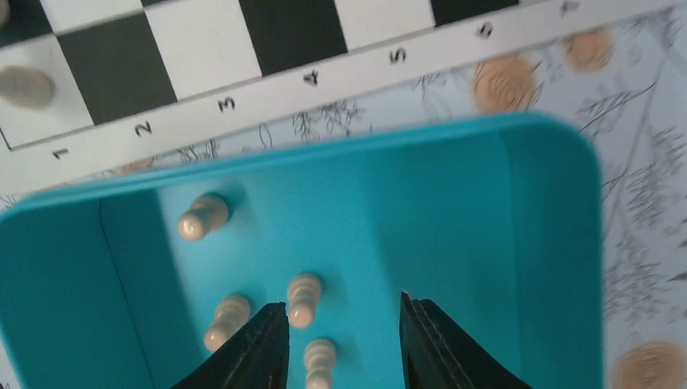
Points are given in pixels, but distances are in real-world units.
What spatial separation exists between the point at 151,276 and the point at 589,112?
212 mm

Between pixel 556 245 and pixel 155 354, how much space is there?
0.607 ft

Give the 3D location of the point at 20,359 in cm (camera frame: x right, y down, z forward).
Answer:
(-10.2, 5.1, 10.9)

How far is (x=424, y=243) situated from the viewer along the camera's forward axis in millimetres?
161

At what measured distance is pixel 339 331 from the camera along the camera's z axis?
6.65 inches

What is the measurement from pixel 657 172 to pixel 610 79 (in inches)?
1.99

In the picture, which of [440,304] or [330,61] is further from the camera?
[440,304]

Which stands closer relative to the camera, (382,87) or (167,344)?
(382,87)

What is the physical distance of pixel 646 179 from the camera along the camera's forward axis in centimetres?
16.2

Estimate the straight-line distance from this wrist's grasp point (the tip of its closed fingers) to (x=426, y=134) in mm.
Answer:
57

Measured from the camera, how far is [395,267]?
0.163 meters

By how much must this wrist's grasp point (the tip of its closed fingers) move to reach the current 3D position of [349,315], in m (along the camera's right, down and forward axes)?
(0.000, 0.023, 0.072)

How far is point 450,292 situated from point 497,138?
0.246 feet

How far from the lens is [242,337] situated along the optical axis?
71mm

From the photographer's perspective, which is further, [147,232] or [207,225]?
[147,232]

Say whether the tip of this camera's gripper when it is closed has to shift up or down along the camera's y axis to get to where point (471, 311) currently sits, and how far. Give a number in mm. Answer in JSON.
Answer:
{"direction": "down", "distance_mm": 22}

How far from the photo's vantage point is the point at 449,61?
0.477 ft

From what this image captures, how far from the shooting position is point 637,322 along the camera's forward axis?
0.177 meters

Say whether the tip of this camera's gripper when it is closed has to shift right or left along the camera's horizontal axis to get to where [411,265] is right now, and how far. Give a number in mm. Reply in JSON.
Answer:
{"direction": "right", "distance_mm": 29}

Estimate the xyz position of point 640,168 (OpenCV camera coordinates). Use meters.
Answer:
(0.138, -0.013, 0.160)

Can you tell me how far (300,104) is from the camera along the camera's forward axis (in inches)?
5.76

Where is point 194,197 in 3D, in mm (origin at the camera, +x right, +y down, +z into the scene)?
(-66, 0, 152)

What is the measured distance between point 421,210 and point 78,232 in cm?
14.3

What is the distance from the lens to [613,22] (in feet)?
0.478

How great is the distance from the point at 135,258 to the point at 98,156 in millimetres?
48
